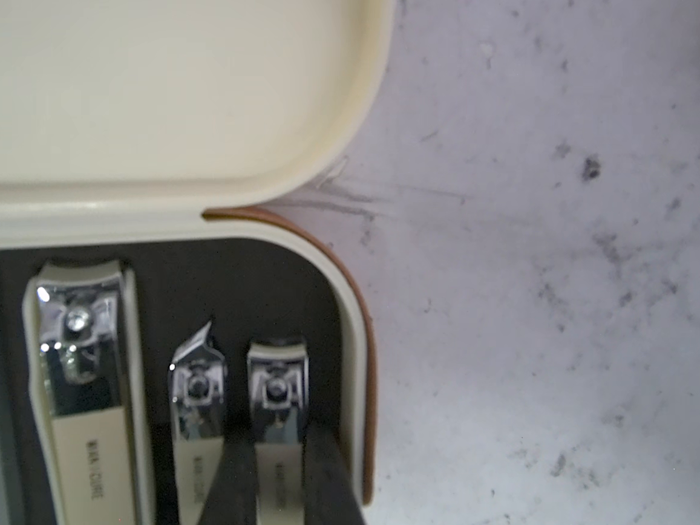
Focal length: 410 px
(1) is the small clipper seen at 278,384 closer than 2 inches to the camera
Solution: No.
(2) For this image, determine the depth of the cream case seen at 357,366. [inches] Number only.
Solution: 3.5
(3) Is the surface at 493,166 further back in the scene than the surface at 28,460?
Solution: Yes.
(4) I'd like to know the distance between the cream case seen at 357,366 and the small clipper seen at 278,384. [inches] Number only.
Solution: 0.7
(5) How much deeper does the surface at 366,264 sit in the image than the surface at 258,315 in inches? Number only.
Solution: 0.8
